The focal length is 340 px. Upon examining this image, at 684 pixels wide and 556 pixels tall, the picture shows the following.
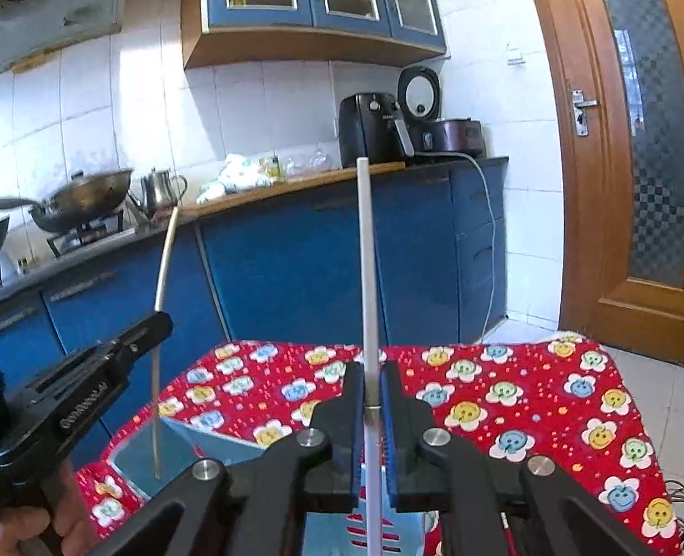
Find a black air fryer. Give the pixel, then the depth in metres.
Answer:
[368,128], 1.112 metres

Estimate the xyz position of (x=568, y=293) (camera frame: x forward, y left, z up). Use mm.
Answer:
(1206, -949, -62)

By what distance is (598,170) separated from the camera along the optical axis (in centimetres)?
94.6

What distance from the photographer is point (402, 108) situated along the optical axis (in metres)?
1.31

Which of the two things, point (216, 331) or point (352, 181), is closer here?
point (216, 331)

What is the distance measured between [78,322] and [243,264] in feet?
1.31

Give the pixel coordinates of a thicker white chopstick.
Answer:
[368, 261]

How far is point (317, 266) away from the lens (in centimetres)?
86.3

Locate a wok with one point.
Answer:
(79, 200)

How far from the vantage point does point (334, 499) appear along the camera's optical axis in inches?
2.48

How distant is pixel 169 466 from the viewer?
0.20 meters

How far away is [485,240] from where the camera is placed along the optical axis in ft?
4.29

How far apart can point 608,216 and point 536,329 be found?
2.141 feet

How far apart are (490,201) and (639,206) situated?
629mm

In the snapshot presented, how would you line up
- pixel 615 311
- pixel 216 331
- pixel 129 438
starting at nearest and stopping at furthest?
pixel 129 438 < pixel 216 331 < pixel 615 311

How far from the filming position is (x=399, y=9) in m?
1.07

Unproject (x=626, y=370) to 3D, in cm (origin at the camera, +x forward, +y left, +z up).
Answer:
(93.3, -108.6, -35.5)

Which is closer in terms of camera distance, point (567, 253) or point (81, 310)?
point (81, 310)

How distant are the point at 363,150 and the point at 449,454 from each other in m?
1.18

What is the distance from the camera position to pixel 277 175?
102.8cm
